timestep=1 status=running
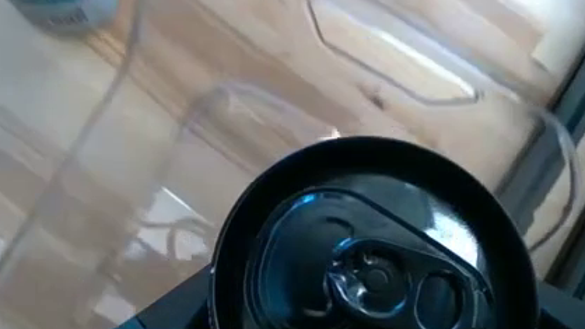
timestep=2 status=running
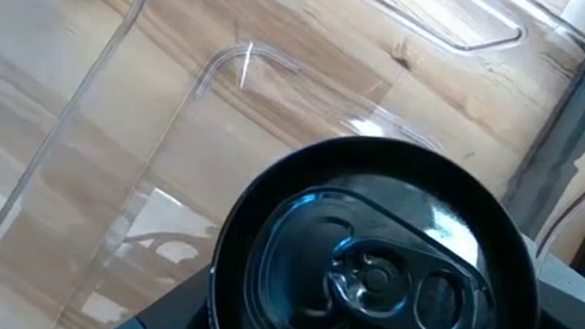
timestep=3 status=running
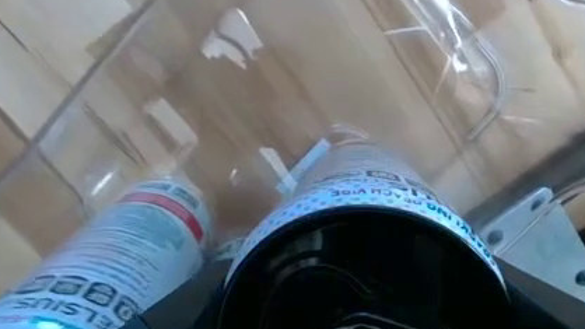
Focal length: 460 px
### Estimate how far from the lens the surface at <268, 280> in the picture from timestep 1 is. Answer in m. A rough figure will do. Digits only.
0.08

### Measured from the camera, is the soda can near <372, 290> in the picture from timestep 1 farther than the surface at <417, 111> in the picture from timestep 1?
no

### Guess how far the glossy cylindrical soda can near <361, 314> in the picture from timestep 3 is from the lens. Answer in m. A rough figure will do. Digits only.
0.08

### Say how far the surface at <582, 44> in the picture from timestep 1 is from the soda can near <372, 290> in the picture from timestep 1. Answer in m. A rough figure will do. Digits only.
0.30

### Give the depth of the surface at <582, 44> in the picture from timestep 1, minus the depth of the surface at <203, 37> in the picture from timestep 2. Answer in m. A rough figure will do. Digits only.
0.05

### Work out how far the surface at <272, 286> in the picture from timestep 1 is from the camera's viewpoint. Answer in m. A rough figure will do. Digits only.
0.08

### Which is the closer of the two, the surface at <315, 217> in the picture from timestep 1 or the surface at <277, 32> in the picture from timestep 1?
surface at <315, 217> in the picture from timestep 1

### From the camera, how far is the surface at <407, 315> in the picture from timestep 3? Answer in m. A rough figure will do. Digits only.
0.08

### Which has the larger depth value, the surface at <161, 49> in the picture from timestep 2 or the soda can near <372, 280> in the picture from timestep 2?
surface at <161, 49> in the picture from timestep 2

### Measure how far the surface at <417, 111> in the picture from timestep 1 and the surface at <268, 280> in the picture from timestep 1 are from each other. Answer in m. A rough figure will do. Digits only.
0.22

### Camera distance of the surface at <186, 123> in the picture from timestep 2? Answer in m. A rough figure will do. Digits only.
0.23

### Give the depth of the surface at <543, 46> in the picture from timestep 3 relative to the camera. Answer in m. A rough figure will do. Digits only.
0.26

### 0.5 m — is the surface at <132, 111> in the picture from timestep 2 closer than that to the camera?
yes

